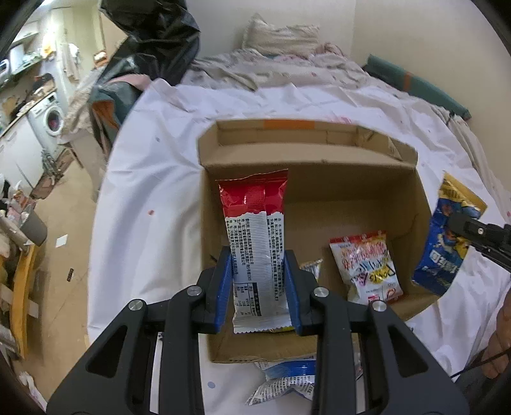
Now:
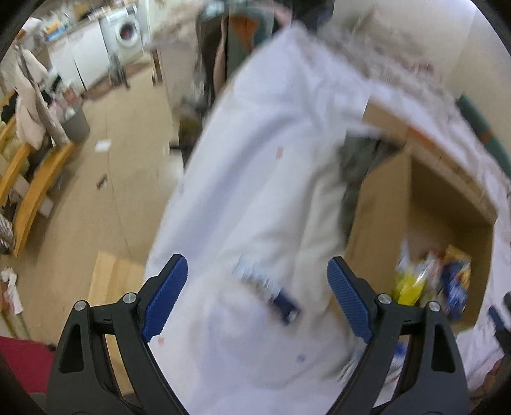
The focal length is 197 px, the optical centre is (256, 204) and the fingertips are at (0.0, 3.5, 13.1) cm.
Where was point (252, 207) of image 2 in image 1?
[139, 266]
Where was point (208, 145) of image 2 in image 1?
[98, 227]
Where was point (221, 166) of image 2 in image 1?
[108, 241]
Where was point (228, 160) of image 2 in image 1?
[112, 234]
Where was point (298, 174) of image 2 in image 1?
[166, 225]
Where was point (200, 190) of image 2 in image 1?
[100, 265]
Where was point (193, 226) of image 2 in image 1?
[105, 293]
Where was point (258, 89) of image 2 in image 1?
[127, 161]
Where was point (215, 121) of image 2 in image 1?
[100, 205]
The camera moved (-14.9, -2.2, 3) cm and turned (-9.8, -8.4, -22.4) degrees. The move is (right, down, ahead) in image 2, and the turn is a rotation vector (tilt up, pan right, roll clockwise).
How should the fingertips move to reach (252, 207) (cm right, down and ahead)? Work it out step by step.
Match in image 1: (139, 266)
Lens distortion: too large to triangulate
Estimated depth ≈ 25.1 cm
Right of the camera = (x - centre x) · depth / focal length = (252 - 256) · 25.1 / 197 = -0.5 cm
Down from the camera = (y - centre y) · depth / focal length = (207 - 204) · 25.1 / 197 = 0.4 cm
From the fingertips = (right, down, depth) - fingertips = (-0.5, 0.4, 25.1) - (0.0, 3.5, 13.1) = (-0.5, -3.1, 12.0) cm
Would the fingertips close on that exact spot? no
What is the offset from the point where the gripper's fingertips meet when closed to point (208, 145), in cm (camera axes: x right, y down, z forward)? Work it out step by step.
Match in image 1: (98, 227)
Lens distortion: too large to triangulate
Estimated depth ≈ 25.4 cm
Right of the camera ≈ -6.6 cm
Down from the camera ≈ -8.1 cm
From the fingertips = (right, down, depth) - fingertips = (-6.6, -8.1, 25.4) - (0.0, 3.5, 13.1) = (-6.6, -11.6, 12.3) cm
Would the fingertips close on that exact spot? no
